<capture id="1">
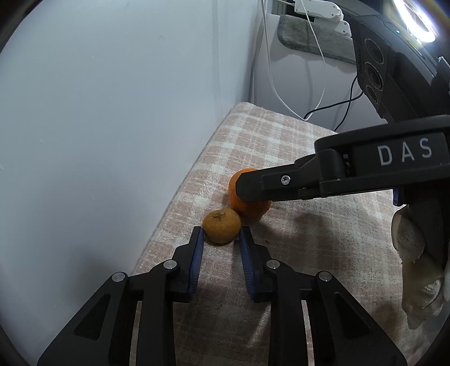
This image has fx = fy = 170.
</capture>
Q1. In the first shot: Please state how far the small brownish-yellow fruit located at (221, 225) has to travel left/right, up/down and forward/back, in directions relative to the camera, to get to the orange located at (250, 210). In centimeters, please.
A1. 2.0 cm right, 1.0 cm up, 0.0 cm forward

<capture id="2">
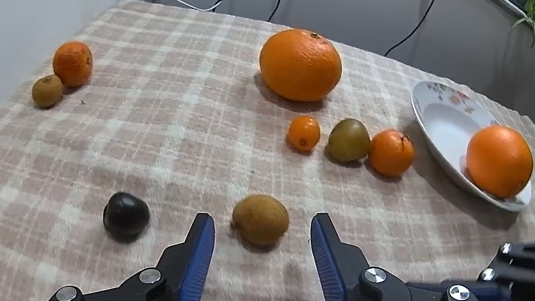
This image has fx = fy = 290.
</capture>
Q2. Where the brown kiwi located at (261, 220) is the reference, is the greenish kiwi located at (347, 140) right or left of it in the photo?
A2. right

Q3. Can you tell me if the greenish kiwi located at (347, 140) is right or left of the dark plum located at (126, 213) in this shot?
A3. right

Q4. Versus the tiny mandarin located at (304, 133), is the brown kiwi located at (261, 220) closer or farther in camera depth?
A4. closer

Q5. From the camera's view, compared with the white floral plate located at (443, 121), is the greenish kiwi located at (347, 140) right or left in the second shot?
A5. left

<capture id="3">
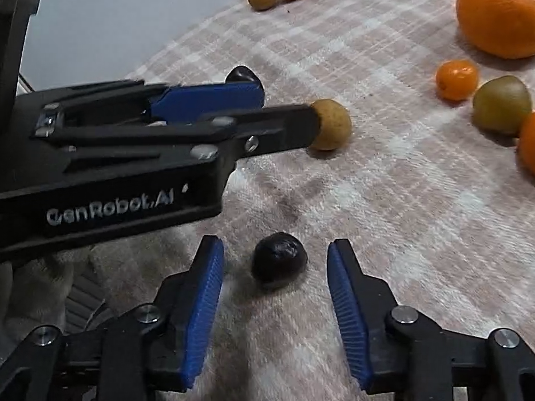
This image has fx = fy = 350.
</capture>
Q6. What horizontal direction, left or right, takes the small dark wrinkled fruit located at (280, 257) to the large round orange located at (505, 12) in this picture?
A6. right

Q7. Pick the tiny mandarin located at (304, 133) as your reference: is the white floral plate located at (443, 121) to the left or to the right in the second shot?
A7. right

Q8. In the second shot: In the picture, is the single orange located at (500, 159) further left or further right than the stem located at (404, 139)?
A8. right

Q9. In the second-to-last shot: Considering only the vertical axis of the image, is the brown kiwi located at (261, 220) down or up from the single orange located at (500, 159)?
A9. down

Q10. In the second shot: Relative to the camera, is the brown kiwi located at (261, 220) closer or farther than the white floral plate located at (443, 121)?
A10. closer

